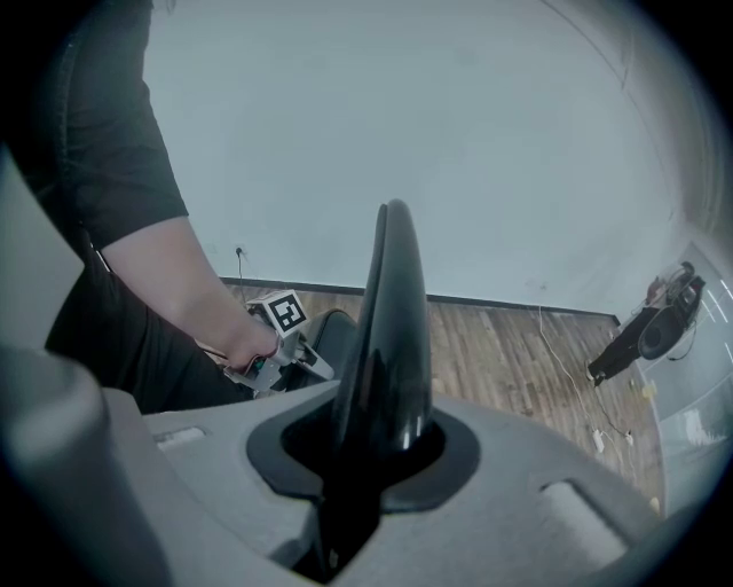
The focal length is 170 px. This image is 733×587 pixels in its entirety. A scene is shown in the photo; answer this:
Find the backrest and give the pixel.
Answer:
(388, 331)

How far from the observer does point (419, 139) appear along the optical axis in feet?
1.931

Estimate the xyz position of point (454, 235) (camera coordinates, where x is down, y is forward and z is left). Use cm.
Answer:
(-35.1, 93.5, -50.8)

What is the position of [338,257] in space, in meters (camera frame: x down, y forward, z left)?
(-0.240, 1.086, 0.193)

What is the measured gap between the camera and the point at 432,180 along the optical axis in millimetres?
722

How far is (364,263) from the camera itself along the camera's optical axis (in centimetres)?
111.3

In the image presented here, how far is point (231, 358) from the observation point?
0.189m

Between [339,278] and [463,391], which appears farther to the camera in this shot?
[339,278]

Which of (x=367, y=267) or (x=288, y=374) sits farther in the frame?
(x=367, y=267)

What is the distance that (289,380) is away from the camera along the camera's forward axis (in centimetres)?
27.0

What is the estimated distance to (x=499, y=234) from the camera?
0.894 m

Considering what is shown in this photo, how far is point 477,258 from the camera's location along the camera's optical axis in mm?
1040

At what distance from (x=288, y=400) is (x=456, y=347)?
1256mm

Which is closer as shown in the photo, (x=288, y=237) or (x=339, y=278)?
(x=288, y=237)

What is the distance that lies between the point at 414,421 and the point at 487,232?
46.15 inches

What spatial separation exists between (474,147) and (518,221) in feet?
1.772

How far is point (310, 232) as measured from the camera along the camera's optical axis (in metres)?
0.953

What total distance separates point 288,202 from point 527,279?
1.824 metres
